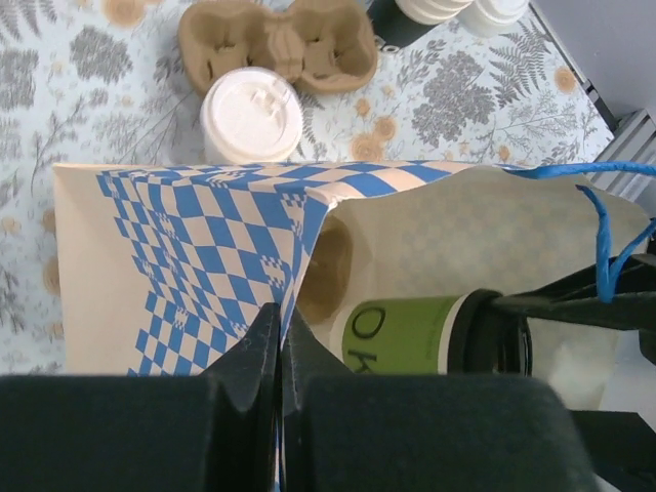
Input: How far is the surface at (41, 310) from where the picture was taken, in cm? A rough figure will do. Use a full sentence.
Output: Measured from the camera, the surface at (41, 310) is 40 centimetres away.
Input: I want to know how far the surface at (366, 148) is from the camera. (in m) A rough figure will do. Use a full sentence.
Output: The camera sees the surface at (366, 148) at a depth of 0.55 metres.
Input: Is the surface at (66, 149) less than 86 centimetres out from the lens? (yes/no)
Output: Yes
